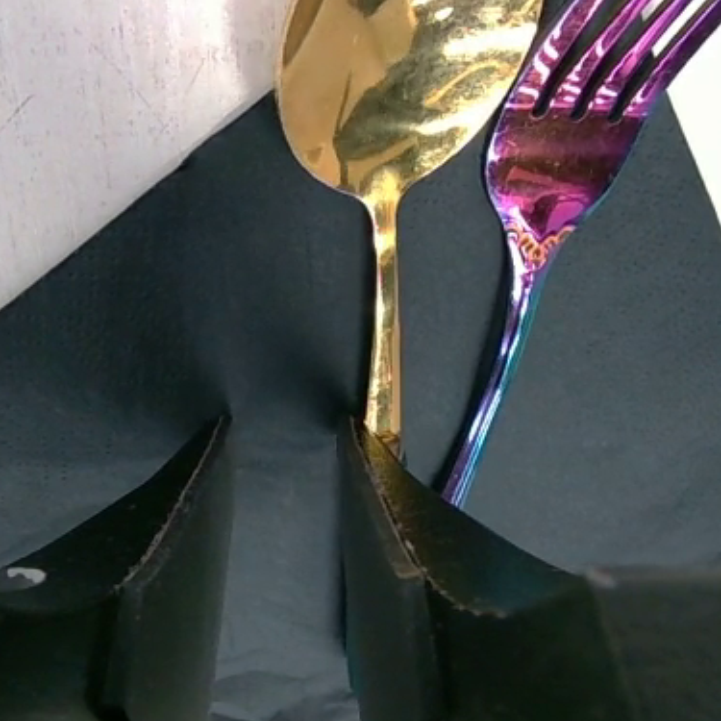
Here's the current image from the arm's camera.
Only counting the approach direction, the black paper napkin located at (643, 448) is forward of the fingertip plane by 0.011 m.
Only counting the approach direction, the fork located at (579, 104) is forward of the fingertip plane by 0.026 m.
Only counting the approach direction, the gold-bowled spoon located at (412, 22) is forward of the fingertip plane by 0.022 m.
